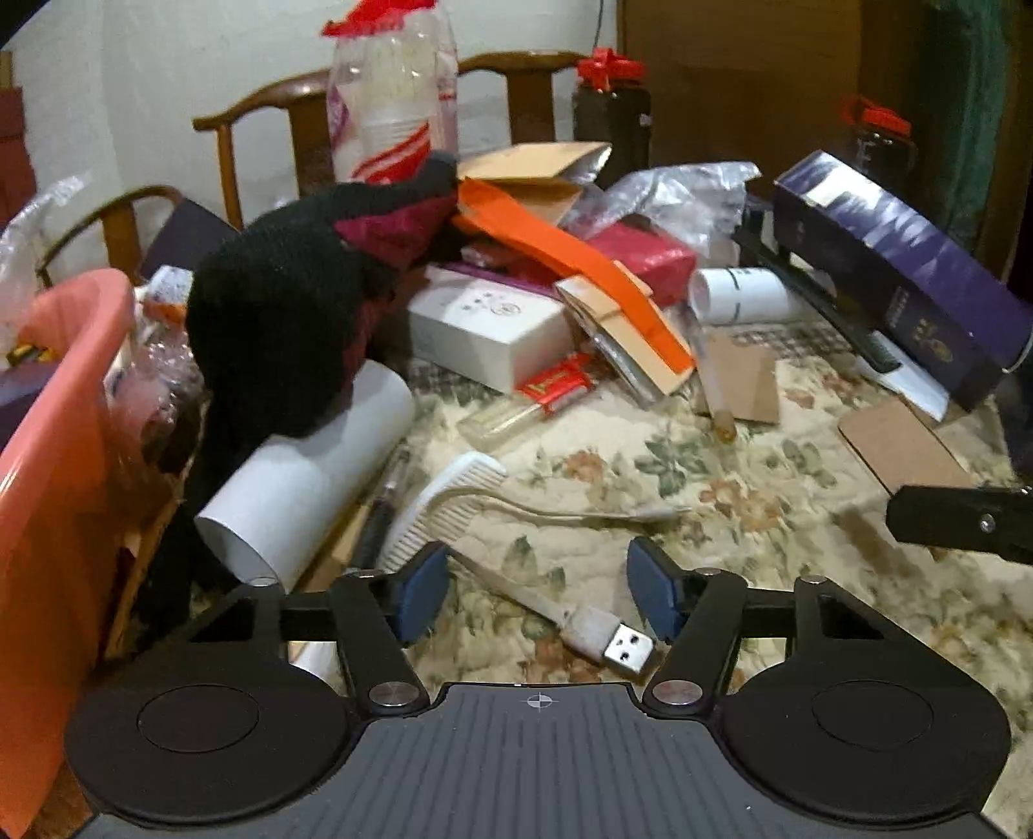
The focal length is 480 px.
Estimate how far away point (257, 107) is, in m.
0.62
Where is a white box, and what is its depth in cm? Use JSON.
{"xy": [485, 330], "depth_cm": 22.5}
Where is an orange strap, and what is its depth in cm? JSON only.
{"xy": [485, 205], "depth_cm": 24.9}
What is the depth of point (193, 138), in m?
0.83
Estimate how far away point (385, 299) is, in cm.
20.1
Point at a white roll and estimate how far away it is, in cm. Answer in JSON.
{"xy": [266, 523], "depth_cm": 13.4}
